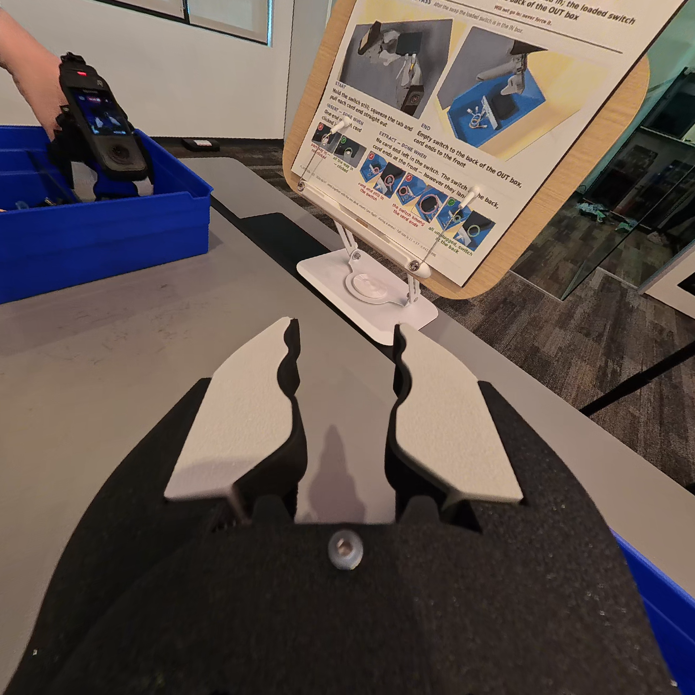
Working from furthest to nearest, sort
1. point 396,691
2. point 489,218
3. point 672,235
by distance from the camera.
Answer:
1. point 672,235
2. point 489,218
3. point 396,691

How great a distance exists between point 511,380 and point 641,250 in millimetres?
5331

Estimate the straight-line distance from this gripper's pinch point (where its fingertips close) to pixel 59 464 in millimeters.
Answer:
275

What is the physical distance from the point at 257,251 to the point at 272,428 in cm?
48.7

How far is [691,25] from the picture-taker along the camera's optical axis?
406.4 centimetres

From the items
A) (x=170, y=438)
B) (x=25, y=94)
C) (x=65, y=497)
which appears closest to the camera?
(x=170, y=438)

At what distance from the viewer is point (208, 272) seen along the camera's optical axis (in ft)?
1.433

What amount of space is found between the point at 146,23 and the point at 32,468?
3.108m

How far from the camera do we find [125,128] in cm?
33.8

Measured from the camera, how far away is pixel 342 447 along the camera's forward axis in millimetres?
311

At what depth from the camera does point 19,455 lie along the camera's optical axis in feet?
0.775

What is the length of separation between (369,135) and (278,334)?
0.335 meters

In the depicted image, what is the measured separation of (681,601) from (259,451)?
312 millimetres

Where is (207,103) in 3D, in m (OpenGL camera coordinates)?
(-1.211, 2.107, -2.517)

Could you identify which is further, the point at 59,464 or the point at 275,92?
the point at 275,92

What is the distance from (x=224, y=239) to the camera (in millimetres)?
502

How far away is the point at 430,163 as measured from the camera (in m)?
0.309

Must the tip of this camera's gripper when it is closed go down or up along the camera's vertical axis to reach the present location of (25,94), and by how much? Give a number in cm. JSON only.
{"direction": "up", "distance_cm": 28.4}

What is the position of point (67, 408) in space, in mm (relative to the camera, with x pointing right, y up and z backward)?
(-257, -56, -267)

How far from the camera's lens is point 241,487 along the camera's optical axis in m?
0.062

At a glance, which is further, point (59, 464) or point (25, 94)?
point (25, 94)

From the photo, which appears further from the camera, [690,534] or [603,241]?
[603,241]

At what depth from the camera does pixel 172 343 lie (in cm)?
34.1

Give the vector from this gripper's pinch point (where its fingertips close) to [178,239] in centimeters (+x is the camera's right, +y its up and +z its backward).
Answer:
(-23.7, 14.3, -26.9)

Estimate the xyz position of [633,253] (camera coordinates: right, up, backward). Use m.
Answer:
(3.724, 1.229, -3.799)

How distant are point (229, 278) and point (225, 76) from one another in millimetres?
3139

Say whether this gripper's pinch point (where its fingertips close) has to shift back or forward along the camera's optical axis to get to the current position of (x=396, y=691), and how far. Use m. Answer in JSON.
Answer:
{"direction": "back", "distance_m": 0.107}
